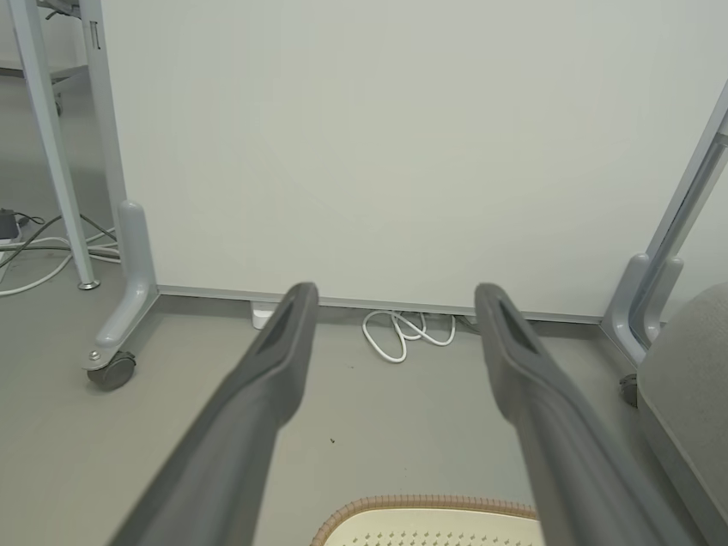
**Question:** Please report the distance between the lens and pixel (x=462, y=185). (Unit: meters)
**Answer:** 0.719 meters

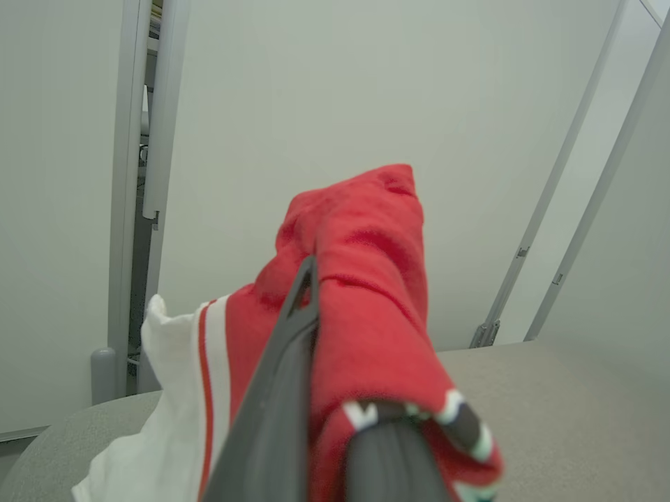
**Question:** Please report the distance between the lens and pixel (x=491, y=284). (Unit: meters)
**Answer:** 1.097 meters

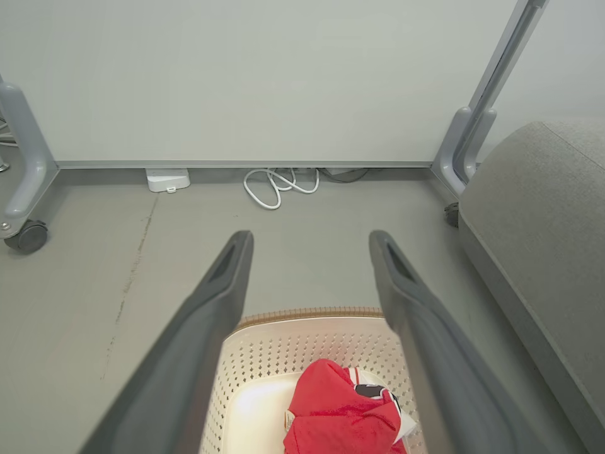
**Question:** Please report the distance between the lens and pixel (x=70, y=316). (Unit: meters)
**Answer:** 0.520 meters

